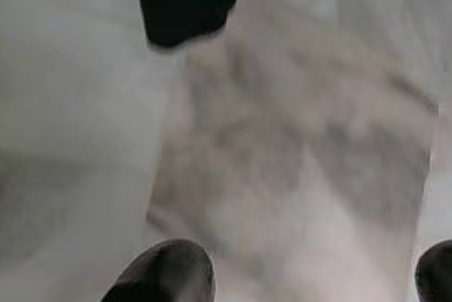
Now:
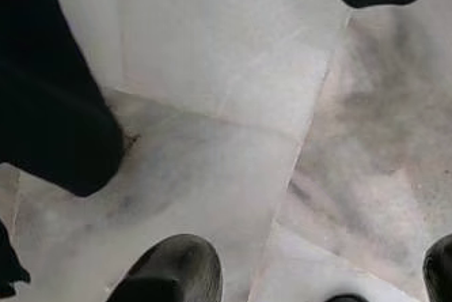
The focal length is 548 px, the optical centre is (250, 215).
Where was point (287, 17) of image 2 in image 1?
[128, 61]
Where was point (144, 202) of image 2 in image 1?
[11, 251]
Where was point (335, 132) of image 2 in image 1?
[184, 163]
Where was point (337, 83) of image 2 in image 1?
[180, 117]
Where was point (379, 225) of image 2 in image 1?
[234, 244]
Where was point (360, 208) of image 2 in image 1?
[214, 231]
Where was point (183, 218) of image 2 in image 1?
[49, 263]
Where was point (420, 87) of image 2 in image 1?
[256, 112]
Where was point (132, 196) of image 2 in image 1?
out of view
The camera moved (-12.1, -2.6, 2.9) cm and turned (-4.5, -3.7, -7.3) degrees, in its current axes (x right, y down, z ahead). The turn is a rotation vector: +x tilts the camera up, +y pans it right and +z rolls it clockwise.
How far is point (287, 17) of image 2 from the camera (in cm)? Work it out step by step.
Match in image 1: (128, 61)
Lens distortion: small
Corrected for the turn = (128, 61) rotated by (4.5, 3.7, 7.3) degrees = (185, 3)
Disparity in x = 185 − 287 = -102 px
Pixels from centre = 185 − 250 = -65 px
Depth = (focal length × move right − pixels from centre × move ahead) ÷ disparity = (548 × (-12.1) − (-65) × 2.9) ÷ (-102) = (-6630.8 − (-188.5)) ÷ (-102) = -6442.3 ÷ (-102) = 63.2 cm
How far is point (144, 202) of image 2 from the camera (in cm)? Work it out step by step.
Match in image 1: (11, 251)
Lens distortion: small
Corrected for the turn = (11, 251) rotated by (4.5, 3.7, 7.3) degrees = (52, 180)
Disparity in x = 52 − 144 = -92 px
Pixels from centre = 52 − 250 = -198 px
Depth = (focal length × move right − pixels from centre × move ahead) ÷ disparity = (548 × (-12.1) − (-198) × 2.9) ÷ (-92) = (-6630.8 − (-574.2)) ÷ (-92) = -6056.6 ÷ (-92) = 65.8 cm
